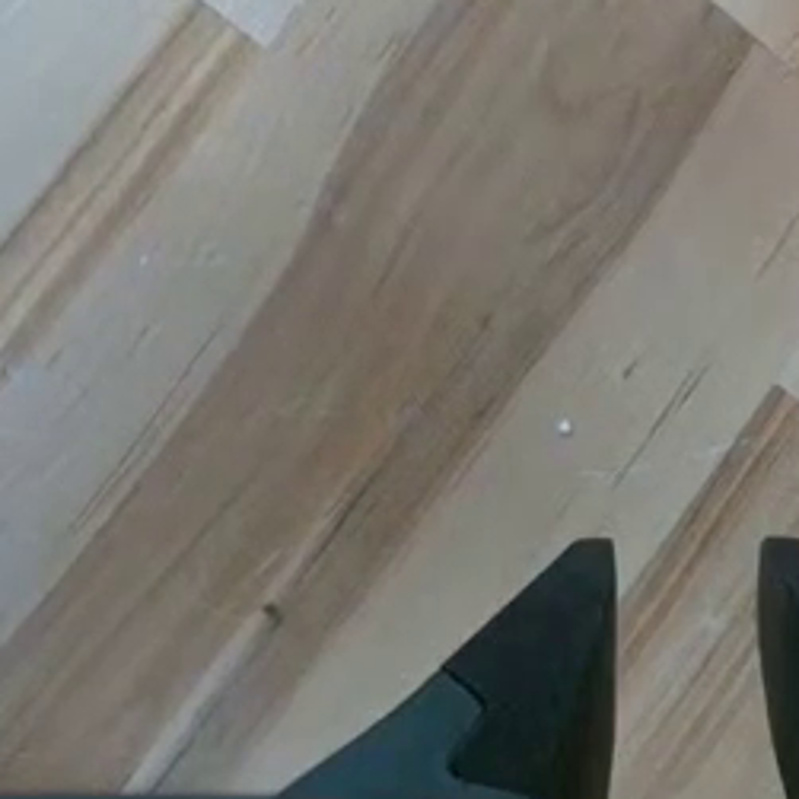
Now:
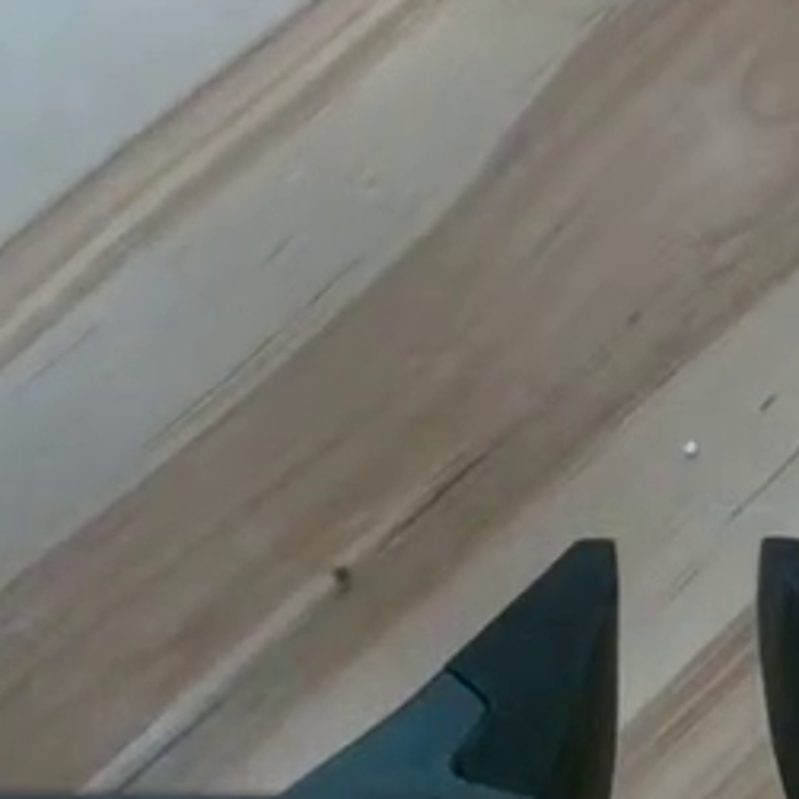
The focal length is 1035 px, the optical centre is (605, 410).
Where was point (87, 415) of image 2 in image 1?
[7, 518]
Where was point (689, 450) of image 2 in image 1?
[564, 429]
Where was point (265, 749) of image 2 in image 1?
[242, 774]
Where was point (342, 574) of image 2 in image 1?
[271, 610]
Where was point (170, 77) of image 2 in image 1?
[7, 199]
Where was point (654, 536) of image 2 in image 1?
[548, 514]
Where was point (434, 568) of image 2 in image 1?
[354, 585]
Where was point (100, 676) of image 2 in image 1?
[76, 744]
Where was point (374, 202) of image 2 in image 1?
[221, 269]
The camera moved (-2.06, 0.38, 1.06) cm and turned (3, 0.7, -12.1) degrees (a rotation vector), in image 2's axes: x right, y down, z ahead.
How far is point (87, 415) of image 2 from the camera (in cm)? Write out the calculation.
In image 1: (7, 518)
Lens distortion: small
Corrected for the turn = (7, 518) rotated by (-3, -0.7, 12.1) degrees = (-27, 443)
Parallax in x = -27 − 87 = -114 px
Pixels from centre = -27 − 605 = -632 px
Depth = (focal length × move right − pixels from centre × move ahead) ÷ parallax = (1035 × (-2.06) − (-632) × 1.06) ÷ (-114) = (-2132.1 − (-669.92)) ÷ (-114) = -1462.18 ÷ (-114) = 12.8 cm
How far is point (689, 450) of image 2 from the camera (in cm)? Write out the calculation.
In image 1: (564, 429)
Lens distortion: small
Corrected for the turn = (564, 429) rotated by (-3, -0.7, 12.1) degrees = (543, 473)
Parallax in x = 543 − 689 = -146 px
Pixels from centre = 543 − 605 = -62 px
Depth = (focal length × move right − pixels from centre × move ahead) ÷ parallax = (1035 × (-2.06) − (-62) × 1.06) ÷ (-146) = (-2132.1 − (-65.72)) ÷ (-146) = -2066.38 ÷ (-146) = 14.2 cm
